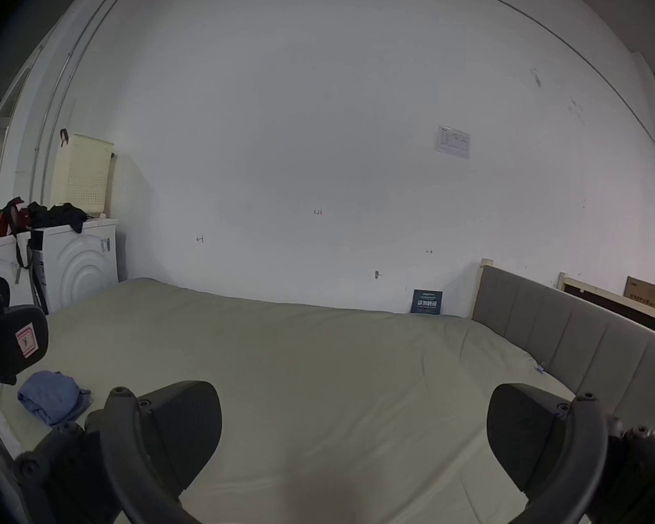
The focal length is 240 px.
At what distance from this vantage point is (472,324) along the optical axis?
1.026m

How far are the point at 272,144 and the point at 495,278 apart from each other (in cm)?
131.6

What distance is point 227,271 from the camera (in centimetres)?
123.9

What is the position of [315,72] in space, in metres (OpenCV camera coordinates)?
(-0.100, -1.027, 1.051)

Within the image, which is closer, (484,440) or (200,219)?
(484,440)

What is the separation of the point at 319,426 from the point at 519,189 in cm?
159.6

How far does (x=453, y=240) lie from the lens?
1187mm

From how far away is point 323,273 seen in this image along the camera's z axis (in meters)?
1.229

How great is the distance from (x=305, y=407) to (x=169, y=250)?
120.8cm

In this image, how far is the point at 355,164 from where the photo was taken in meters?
1.140

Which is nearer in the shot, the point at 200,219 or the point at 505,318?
the point at 505,318

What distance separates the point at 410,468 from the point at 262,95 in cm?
158.0

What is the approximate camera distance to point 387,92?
1.064 m

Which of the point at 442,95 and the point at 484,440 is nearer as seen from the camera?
the point at 484,440

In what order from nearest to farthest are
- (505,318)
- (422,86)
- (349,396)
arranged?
(349,396)
(505,318)
(422,86)

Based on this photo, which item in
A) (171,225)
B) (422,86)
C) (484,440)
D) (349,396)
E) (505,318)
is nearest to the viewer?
(484,440)

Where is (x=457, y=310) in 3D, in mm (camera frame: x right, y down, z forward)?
(755, 283, 1250)

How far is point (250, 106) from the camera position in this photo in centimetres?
109.5

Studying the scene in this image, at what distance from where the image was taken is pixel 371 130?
3.631 feet

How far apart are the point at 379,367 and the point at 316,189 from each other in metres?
0.864

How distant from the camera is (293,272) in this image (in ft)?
4.036

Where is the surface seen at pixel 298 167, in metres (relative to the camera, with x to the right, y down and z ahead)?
(-0.152, -0.473, 1.149)

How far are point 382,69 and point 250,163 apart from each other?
0.888m
